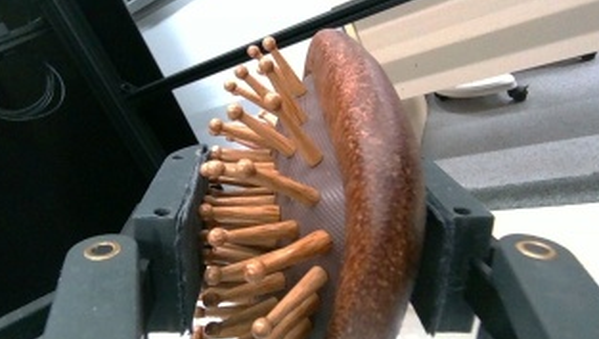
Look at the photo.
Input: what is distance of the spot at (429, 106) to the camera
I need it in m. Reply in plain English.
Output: About 1.948 meters.
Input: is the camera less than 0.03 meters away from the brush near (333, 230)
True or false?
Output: False.
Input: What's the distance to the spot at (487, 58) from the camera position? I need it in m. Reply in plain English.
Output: Roughly 1.209 meters from the viewpoint.
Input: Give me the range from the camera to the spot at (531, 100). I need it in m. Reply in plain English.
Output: It's roughly 1.653 meters from the lens.
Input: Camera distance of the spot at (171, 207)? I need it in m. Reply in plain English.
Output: Estimated at 0.079 meters.
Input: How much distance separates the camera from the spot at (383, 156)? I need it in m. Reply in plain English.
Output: Around 0.072 meters.
